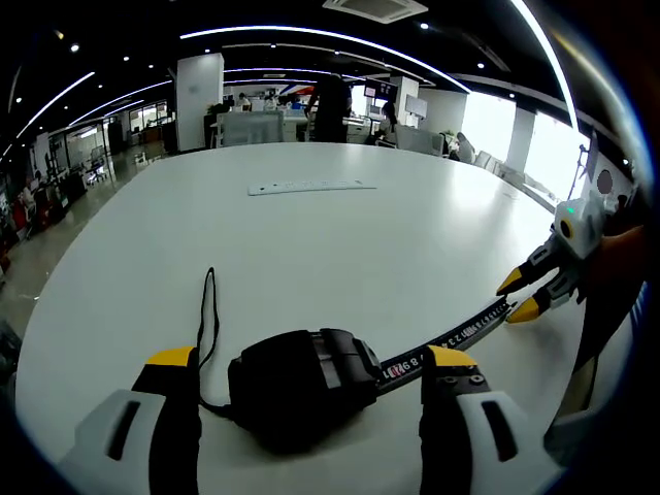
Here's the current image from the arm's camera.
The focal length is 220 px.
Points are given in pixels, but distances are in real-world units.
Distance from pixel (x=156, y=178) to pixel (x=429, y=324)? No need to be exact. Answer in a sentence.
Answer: In the real scene, pixel (x=429, y=324) and pixel (x=156, y=178) are separated by 756 mm, point to point.
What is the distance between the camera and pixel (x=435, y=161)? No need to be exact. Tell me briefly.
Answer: In camera coordinates, pixel (x=435, y=161) has a depth of 1013 mm.
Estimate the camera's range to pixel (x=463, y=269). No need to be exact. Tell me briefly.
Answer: The depth of pixel (x=463, y=269) is 276 mm.
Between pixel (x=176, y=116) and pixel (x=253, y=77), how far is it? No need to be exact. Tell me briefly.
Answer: The distance from pixel (x=253, y=77) to pixel (x=176, y=116) is 2558 mm.
